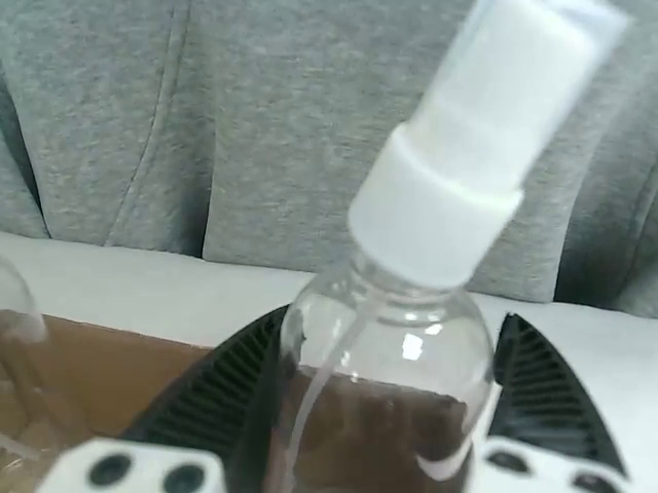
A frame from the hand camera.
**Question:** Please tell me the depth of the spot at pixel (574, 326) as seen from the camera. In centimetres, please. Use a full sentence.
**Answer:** Measured from the camera, the spot at pixel (574, 326) is 23.5cm away.

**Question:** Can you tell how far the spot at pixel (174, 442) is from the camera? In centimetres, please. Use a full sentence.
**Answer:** Measured from the camera, the spot at pixel (174, 442) is 8.1cm away.

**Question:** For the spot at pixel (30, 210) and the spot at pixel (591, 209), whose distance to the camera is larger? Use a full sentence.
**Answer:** As for the spot at pixel (30, 210) and the spot at pixel (591, 209), the farther away is the spot at pixel (30, 210).

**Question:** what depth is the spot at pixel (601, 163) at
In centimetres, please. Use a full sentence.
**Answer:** The spot at pixel (601, 163) is at a depth of 21.7cm.

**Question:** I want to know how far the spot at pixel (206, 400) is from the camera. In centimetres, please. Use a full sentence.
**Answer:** From where the picture was taken, the spot at pixel (206, 400) is about 9.2cm away.

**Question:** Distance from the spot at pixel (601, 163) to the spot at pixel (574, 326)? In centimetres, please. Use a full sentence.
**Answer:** The distance of the spot at pixel (574, 326) from the spot at pixel (601, 163) is about 8.1cm.

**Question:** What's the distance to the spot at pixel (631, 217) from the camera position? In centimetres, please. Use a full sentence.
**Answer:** Relative to the camera, the spot at pixel (631, 217) sits at a depth of 23.4cm.

